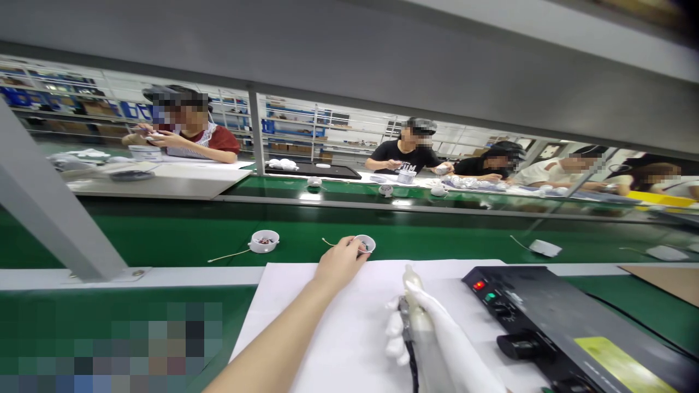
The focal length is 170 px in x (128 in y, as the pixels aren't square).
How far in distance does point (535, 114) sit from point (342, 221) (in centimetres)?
120.8

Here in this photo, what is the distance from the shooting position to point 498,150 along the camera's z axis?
1283 mm

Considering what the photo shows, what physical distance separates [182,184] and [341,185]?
61.3 cm

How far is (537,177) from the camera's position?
5.599ft

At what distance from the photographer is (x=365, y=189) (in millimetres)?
851

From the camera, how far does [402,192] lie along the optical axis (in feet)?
3.520

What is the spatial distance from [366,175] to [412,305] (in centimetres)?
90.9

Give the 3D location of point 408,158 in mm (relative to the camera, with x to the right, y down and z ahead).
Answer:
(432, -366, 1240)

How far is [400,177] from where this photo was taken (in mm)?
1056

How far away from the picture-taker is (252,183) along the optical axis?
2.771 feet

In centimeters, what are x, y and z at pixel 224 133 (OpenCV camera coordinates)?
(-75.9, -51.3, 104.9)

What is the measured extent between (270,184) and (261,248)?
68.4 centimetres

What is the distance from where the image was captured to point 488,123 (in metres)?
0.812

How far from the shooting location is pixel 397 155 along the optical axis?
1.243 m

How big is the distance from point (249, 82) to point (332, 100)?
1.033 feet

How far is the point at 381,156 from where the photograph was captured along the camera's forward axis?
1244 mm

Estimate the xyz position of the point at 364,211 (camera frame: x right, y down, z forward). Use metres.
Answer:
(0.115, 0.146, 1.232)
